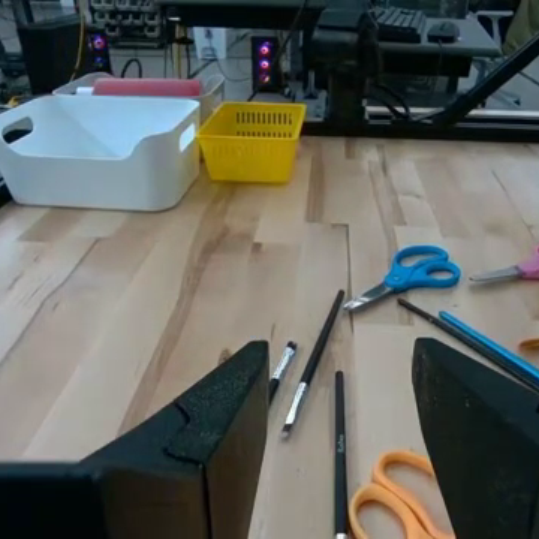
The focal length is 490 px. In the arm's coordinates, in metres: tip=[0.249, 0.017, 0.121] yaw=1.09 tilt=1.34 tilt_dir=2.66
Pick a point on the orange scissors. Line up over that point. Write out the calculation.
Orange scissors: pixel (382, 491)
Where the gripper would land: below the image
Gap right in the image ≈ 0.030 m
Gap up in the image ≈ 0.057 m
Image right, in the arm's axes = (cos(yaw), sin(yaw)) = (cos(1.09), sin(1.09)) = (0.462, 0.887)
Image up, in the arm's axes = (-sin(yaw), cos(yaw)) = (-0.887, 0.462)
Move = gap right × image right + gap up × image up = 0.030 × (0.462, 0.887) + 0.057 × (-0.887, 0.462) = (-0.037, 0.053) m
New position = tip + move = (0.249, 0.017) + (-0.037, 0.053) = (0.212, 0.070) m
Length of the move = √((-0.037)² + 0.053²) = 0.065 m
Lined up already (within 0.02 m)? 0.065 ≥ 0.02, so no
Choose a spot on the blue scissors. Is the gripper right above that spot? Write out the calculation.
Blue scissors: pixel (406, 277)
Where the gripper would land: below the image
Gap right in the image ≈ 0.076 m
Gap up in the image ≈ 0.244 m
Image right, in the arm's axes = (cos(yaw), sin(yaw)) = (cos(1.09), sin(1.09)) = (0.462, 0.887)
Image up, in the arm's axes = (-sin(yaw), cos(yaw)) = (-0.887, 0.462)
Move = gap right × image right + gap up × image up = 0.076 × (0.462, 0.887) + 0.244 × (-0.887, 0.462) = (-0.181, 0.180) m
New position = tip + move = (0.249, 0.017) + (-0.181, 0.180) = (0.068, 0.197) m
Length of the move = √((-0.181)² + 0.180²) = 0.255 m
Lined up (within 0.02 m)? 0.255 ≥ 0.02, so no
